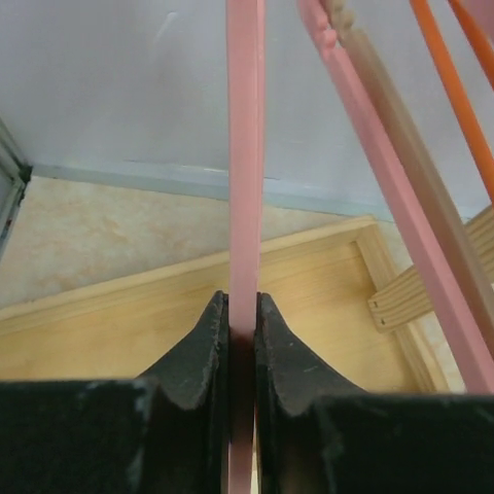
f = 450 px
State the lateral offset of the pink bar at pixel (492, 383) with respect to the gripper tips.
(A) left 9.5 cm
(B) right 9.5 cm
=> (B)
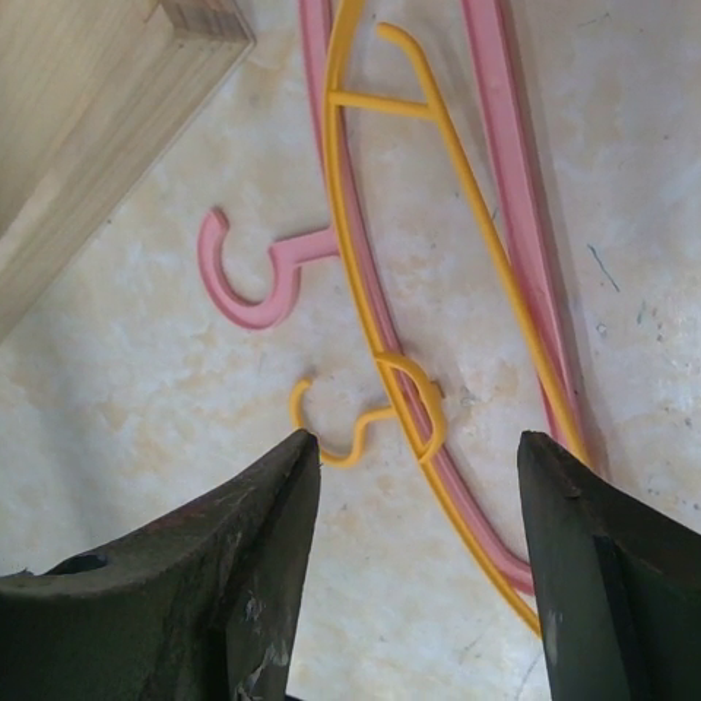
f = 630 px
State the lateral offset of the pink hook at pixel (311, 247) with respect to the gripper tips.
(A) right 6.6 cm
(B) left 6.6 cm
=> (B)
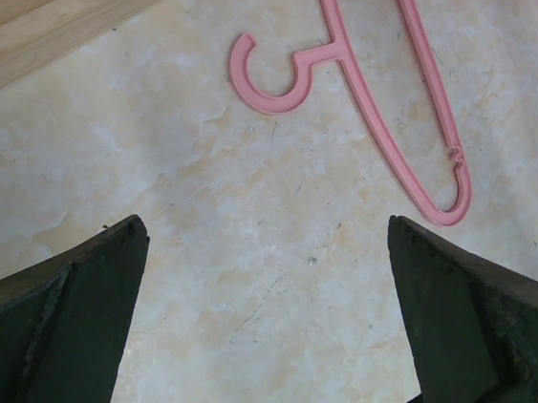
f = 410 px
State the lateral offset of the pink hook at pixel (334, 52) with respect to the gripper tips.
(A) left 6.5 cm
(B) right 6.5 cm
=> (B)
